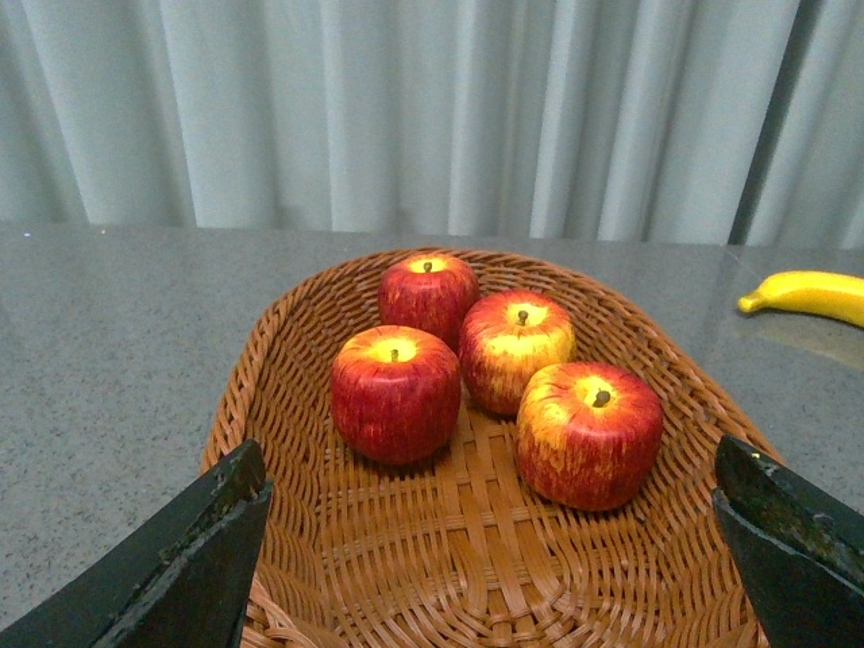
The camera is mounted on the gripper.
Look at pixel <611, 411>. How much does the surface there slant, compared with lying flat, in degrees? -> 7
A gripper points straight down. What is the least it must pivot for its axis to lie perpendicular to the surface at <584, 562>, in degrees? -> 3
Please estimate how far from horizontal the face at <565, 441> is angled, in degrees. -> 77
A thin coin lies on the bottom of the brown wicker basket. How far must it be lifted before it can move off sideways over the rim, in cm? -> 5.5
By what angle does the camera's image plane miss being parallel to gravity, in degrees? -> 29
